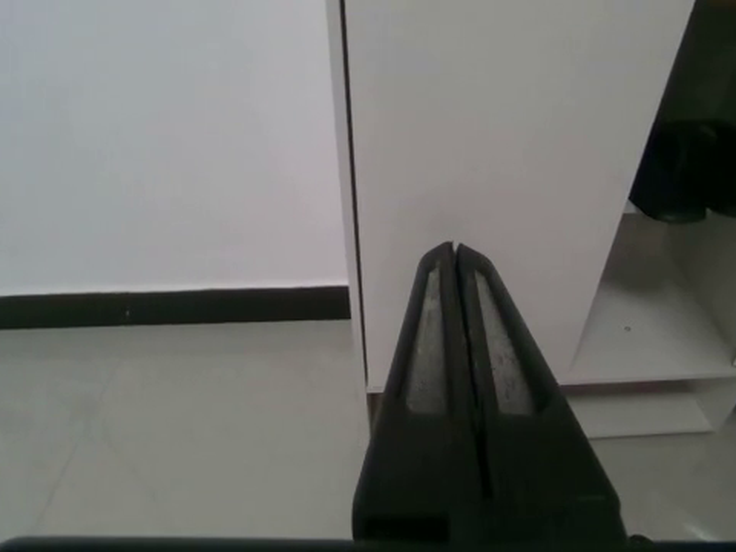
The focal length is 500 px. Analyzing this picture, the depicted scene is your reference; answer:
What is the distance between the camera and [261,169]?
65.8cm

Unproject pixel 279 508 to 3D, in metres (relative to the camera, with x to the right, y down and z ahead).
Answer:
(-0.104, 0.278, 0.604)

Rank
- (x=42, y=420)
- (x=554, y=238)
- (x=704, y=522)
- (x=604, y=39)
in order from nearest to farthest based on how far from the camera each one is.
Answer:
(x=604, y=39)
(x=554, y=238)
(x=704, y=522)
(x=42, y=420)

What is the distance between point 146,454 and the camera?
0.668 m

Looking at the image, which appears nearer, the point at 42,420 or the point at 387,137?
the point at 387,137

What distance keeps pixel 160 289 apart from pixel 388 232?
1.638 ft

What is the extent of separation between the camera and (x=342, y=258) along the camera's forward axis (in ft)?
2.444

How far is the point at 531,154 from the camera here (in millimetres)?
369

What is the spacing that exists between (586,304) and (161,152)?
0.533 meters

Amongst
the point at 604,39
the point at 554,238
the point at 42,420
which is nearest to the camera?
the point at 604,39

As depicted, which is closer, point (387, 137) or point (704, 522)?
point (387, 137)

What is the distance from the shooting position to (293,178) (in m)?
0.667

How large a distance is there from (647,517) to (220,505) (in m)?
0.516

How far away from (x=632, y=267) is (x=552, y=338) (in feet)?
0.909

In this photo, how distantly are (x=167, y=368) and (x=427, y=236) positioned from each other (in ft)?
1.687

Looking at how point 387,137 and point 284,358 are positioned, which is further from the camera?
point 284,358

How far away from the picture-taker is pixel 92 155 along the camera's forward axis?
0.652m

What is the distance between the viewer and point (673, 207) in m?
0.450

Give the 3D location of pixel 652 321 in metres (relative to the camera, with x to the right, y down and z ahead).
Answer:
(0.371, 0.059, 0.618)

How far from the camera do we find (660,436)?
63.9cm

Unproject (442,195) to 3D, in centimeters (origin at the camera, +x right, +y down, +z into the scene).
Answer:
(5.9, -6.3, 38.8)

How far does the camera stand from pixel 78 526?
59.9 centimetres

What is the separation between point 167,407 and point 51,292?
0.853 feet
